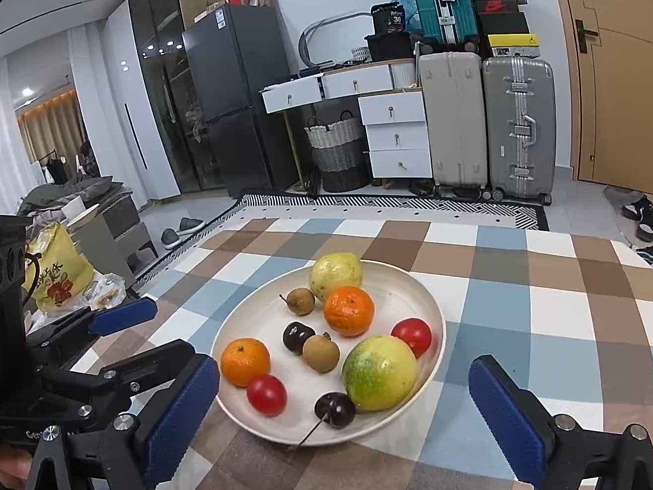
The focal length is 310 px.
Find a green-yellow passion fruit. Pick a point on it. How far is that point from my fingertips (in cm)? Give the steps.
Where the fingertips would meet: at (346, 357), depth ~ 12.9 cm
Green-yellow passion fruit: at (379, 373), depth ~ 19.4 cm
Forward = object depth - fingertip depth = 19.4 - 12.9 = 6.5 cm
Right of the fingertips ~ 2.2 cm
Down from the fingertips ~ 3.0 cm
Distance = sqrt(forward**2 + right**2 + down**2) = sqrt(6.5**2 + 2.2**2 + 3.0**2) = 7.5 cm
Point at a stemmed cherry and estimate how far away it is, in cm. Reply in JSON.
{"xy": [334, 410], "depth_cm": 19.8}
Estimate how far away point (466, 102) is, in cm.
130.5
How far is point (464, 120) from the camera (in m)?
1.38
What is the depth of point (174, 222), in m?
2.37
